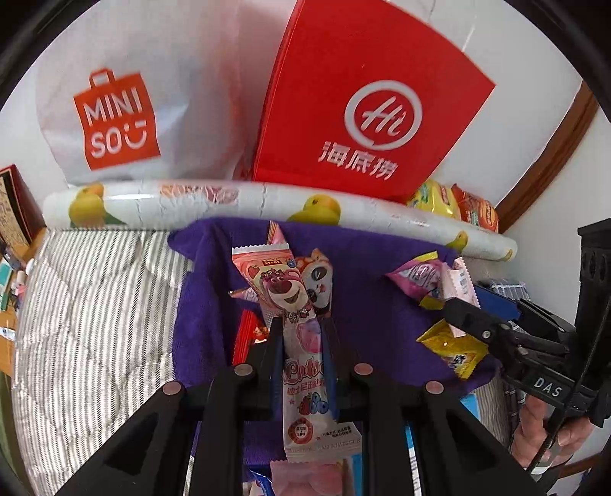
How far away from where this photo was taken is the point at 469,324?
0.123 meters

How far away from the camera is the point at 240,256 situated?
13.5 cm

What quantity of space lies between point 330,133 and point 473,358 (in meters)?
0.299

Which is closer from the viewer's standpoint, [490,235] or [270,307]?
[270,307]

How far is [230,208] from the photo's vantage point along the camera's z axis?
0.207m

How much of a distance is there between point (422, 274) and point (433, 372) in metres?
0.119

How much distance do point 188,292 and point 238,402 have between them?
0.411 ft

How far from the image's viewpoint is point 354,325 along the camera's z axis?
232 mm

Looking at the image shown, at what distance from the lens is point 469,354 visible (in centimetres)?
20.3

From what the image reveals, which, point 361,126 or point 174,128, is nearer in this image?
point 174,128

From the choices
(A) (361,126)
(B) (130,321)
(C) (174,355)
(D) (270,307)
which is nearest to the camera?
(D) (270,307)

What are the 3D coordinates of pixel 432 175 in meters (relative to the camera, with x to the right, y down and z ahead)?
(0.275, -0.189, 0.413)

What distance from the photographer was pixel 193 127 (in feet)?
0.539

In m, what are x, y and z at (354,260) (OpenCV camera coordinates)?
(0.062, -0.006, 0.269)

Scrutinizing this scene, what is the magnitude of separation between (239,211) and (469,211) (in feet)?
1.537

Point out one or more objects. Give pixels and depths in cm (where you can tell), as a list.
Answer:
- purple fleece cloth [367,282]: 26.5 cm
- grey-and-white striped quilt [88,305]
- white plastic Miniso shopping bag [126,110]
- small yellow sachet [453,351]: 21.5 cm
- strawberry bear [296,317]: 11.7 cm

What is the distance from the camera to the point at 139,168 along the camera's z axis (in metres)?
0.171

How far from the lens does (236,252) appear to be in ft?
0.453
